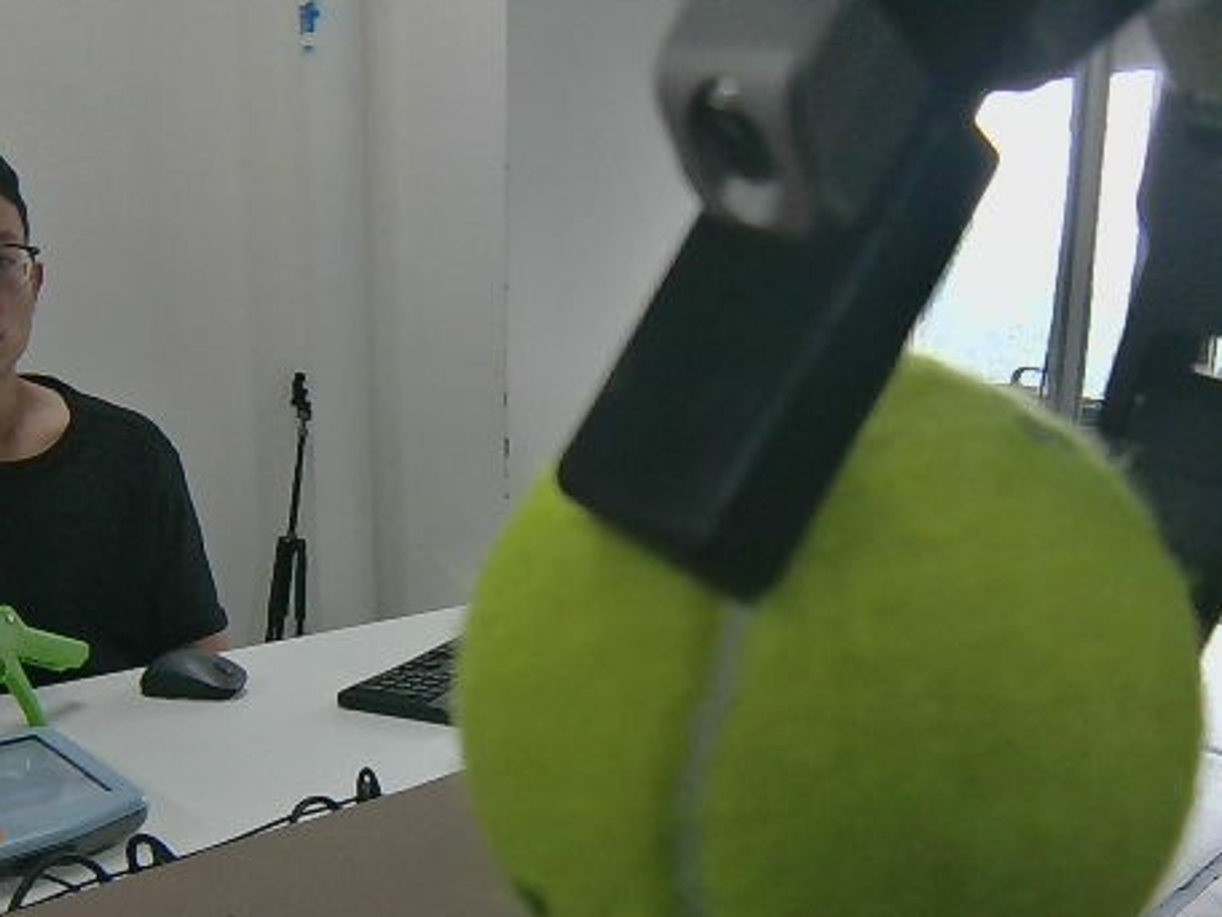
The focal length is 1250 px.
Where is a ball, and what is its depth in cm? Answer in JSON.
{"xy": [840, 819], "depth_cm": 13.5}
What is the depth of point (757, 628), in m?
0.13
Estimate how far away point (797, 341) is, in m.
0.12
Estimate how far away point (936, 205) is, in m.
0.12
